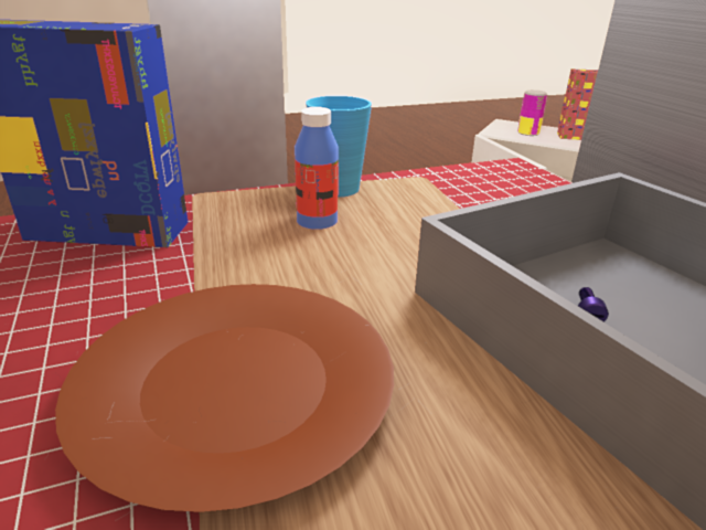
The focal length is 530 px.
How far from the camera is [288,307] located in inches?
17.35

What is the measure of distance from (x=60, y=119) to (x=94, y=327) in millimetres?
205

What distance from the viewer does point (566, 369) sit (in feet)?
1.132

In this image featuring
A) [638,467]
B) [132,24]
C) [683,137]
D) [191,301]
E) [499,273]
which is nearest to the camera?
[638,467]

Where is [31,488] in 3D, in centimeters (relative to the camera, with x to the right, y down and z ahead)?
(-18.2, 12.6, 29.8)

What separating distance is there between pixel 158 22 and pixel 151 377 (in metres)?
1.350

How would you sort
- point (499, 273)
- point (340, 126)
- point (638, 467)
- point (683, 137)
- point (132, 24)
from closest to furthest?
point (638, 467) → point (499, 273) → point (132, 24) → point (340, 126) → point (683, 137)

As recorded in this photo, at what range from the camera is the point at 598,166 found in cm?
86.9

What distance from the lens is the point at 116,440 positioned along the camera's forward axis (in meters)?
0.315

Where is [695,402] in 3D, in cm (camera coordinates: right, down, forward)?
(17.7, 7.1, 27.2)

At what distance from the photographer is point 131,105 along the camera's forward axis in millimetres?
480

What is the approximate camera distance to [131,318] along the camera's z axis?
1.361 ft

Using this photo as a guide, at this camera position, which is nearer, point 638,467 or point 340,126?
point 638,467

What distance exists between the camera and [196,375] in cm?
37.6

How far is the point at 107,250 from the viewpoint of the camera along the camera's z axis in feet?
1.788

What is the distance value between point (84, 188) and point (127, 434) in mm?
300

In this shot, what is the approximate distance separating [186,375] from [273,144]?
142.4 cm

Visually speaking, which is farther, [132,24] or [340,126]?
[340,126]

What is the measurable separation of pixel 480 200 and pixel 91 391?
0.506 m

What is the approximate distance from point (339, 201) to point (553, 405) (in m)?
0.388

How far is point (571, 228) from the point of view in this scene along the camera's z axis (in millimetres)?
551

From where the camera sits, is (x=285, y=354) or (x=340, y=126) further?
(x=340, y=126)

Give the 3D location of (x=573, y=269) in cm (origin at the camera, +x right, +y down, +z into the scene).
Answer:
(21.9, 0.5, 52.5)
